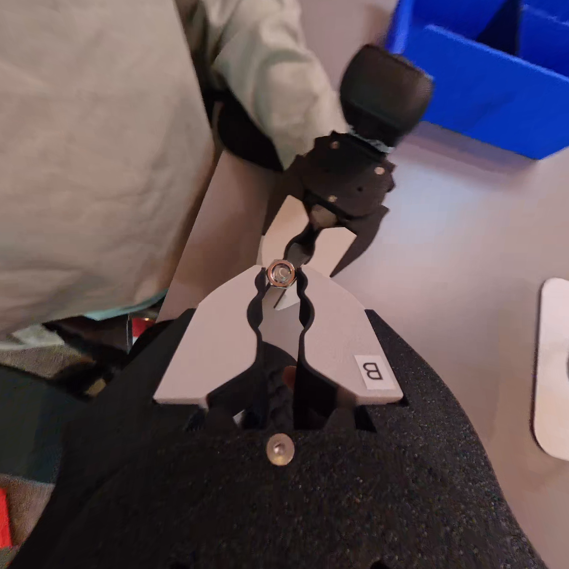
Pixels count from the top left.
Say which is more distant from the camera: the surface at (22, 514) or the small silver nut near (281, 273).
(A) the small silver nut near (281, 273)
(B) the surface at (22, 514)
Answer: (B)
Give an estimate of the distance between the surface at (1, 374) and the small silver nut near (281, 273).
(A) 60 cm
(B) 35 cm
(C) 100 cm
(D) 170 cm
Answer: (B)
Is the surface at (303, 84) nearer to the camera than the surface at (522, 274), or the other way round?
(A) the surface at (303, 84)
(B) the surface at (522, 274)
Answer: (A)
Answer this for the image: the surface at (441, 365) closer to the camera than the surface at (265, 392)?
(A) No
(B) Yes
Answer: (A)
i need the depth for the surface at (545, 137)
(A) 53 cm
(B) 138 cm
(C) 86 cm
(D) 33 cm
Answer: (D)
